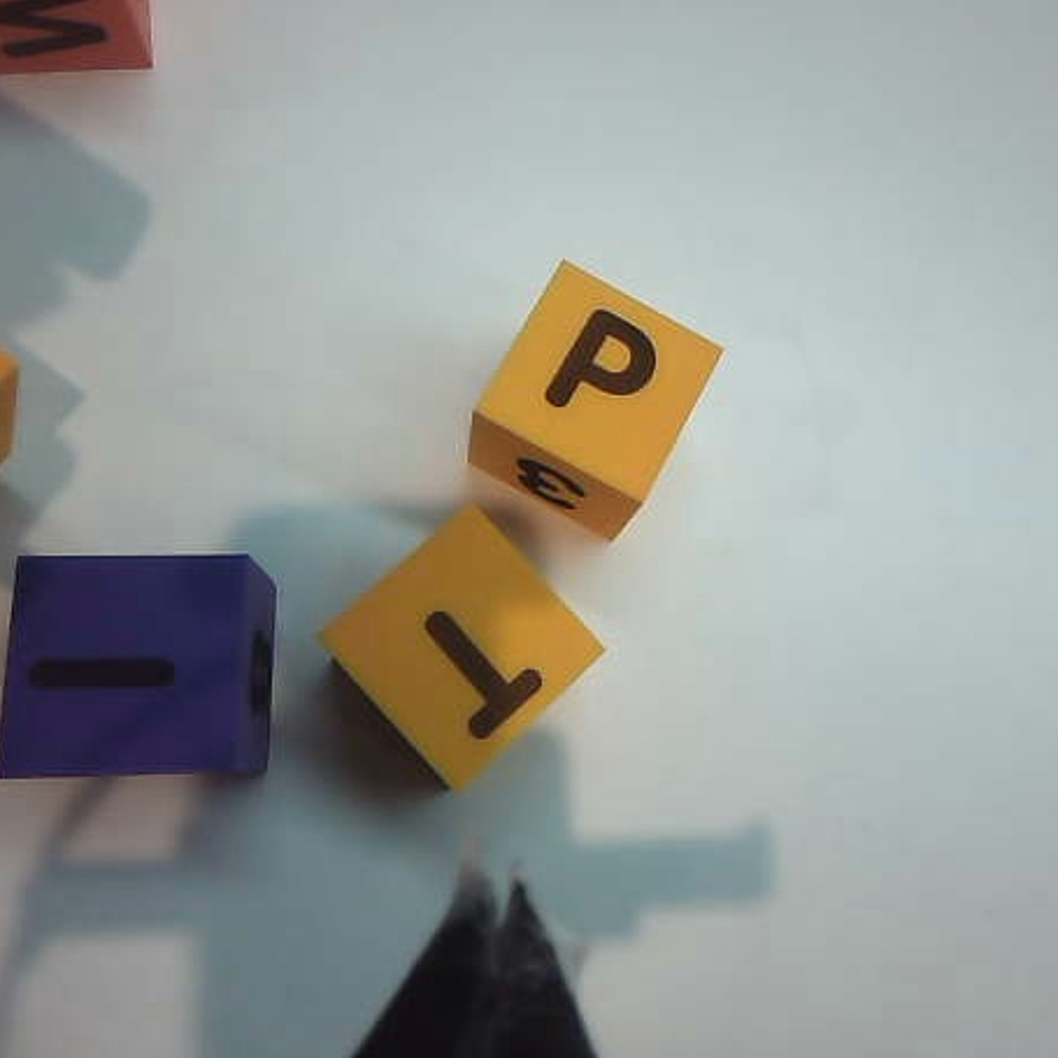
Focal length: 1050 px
- With the red-orange block at (29, 5) as the goal, is the required motion of the yellow block at (461, 645) to the left or to the right in the image? Return JSON.
- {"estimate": "left"}
- Which way across the photo must the yellow-orange block at (587, 405) be dragged so that it reaches the red-orange block at (29, 5)? Answer right or left. Return JSON.
- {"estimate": "left"}
- Which direction, right or left, would a robot push the purple block at (143, 656) to get it to the yellow block at (461, 645)? Return JSON.
- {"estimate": "right"}
- Would the yellow-orange block at (587, 405) be too wide to fit between fingers spread 80 mm apart? Return JSON.
- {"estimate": false}
- Assuming the yellow block at (461, 645) stays put, should the red-orange block at (29, 5) be carried down or up in the picture to reach it? Return JSON.
- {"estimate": "down"}
- With an aperture of 30 mm, is the gripper too narrow for the yellow block at (461, 645)? Return JSON.
- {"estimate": true}
- Which vertical direction in the frame gets the red-orange block at (29, 5) over to the yellow-orange block at (587, 405)? Return JSON.
- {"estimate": "down"}
- Using the purple block at (143, 656) as the anchor, which vertical direction in the image is the red-orange block at (29, 5)? Answer up or down. Return JSON.
- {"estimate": "up"}
